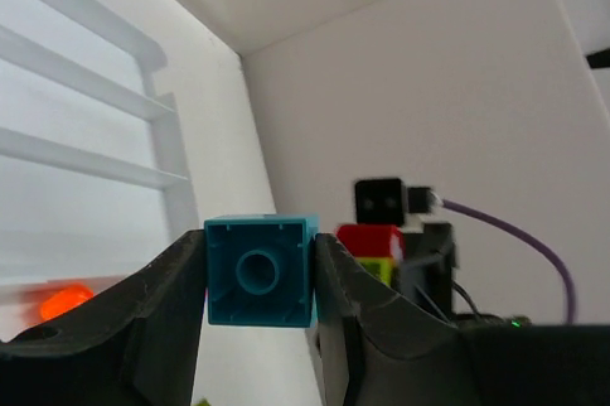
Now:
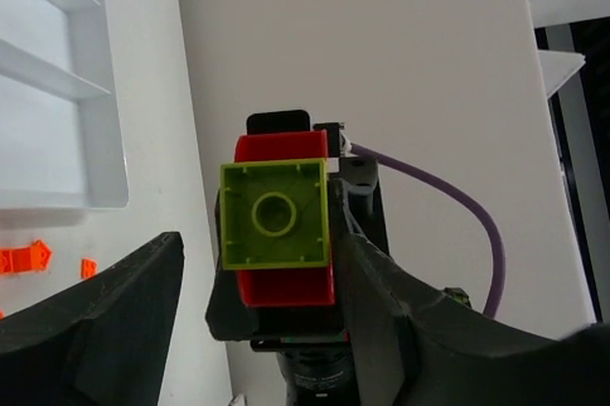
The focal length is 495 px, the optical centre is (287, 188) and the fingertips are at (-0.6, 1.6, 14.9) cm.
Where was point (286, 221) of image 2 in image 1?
[271, 279]
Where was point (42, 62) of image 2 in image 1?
[131, 165]
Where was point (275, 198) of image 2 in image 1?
[258, 256]
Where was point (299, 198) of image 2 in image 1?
[282, 256]
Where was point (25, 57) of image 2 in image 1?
[118, 163]
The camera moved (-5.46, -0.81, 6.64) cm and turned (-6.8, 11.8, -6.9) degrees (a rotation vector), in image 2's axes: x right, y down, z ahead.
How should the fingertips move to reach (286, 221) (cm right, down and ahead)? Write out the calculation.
In image 1: (271, 279)
Lens distortion: small
Without the rotation = (271, 279) rotated by (6.8, -11.8, 6.9) degrees = (160, 212)
Shift in x = 160 − 286 = -126 px
Pixels from centre = 160 − 287 = -127 px
Depth = (focal length × move right − pixels from centre × move ahead) ÷ shift = (495 × (-5.46) − (-127) × 6.64) ÷ (-126) = (-2702.7 − (-843.28)) ÷ (-126) = -1859.42 ÷ (-126) = 14.8 cm
Right of the camera = (x − centre x) × depth ÷ focal length = (286 − 287) × 14.8 ÷ 495 = 0.0 cm
Down from the camera = (y − centre y) × depth ÷ focal length = (221 − 188) × 14.8 ÷ 495 = 1.0 cm
Offset = (right, down, depth) − fingertips = (0.0, 1.0, 14.8) − (-0.6, 1.6, 14.9) = (0.6, -0.6, -0.1) cm
Is that point where the fingertips would close? yes
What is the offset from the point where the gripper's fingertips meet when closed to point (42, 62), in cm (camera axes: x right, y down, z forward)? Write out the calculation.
In image 1: (131, 165)
Lens distortion: small, but the parallax is too slight for a reliable depth
Depth ≈ 33.3 cm
Right of the camera ≈ -16.7 cm
Down from the camera ≈ -8.6 cm
Offset = (right, down, depth) − fingertips = (-16.7, -8.6, 33.3) − (-0.6, 1.6, 14.9) = (-16.1, -10.2, 18.4) cm
Is that point where the fingertips would close? no
